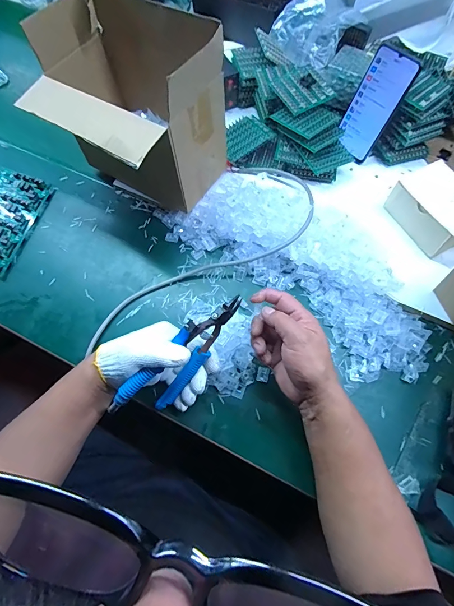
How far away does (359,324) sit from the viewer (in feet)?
1.65

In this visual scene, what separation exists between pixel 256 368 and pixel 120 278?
0.26 meters

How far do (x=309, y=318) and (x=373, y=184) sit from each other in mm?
339

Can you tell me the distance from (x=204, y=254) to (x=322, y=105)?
31.7 cm

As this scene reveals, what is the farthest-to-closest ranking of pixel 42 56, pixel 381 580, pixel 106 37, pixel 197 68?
1. pixel 106 37
2. pixel 42 56
3. pixel 197 68
4. pixel 381 580

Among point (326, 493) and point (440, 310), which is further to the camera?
point (440, 310)

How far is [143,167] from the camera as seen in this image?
23.39 inches

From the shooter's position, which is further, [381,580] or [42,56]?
[42,56]

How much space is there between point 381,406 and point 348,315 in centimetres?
13.2

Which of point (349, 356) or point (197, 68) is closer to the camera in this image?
point (197, 68)

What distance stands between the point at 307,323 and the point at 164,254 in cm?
27.6

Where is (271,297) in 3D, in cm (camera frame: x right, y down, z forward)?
(5.5, -0.7, 43.1)

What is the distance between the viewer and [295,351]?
0.39 m

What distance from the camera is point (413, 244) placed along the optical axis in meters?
0.56

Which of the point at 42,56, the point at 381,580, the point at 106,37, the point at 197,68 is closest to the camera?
the point at 381,580

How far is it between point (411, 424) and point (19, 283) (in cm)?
61.2

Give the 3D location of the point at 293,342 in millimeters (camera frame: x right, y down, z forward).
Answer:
(74, 44, 389)

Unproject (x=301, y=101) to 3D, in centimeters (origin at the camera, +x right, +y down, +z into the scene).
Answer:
(12.5, -33.9, 57.8)

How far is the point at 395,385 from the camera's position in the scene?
1.603 feet

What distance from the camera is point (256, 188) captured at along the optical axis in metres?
0.57

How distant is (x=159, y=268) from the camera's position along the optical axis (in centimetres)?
56.1

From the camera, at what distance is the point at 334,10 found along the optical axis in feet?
1.91

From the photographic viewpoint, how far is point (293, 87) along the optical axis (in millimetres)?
587
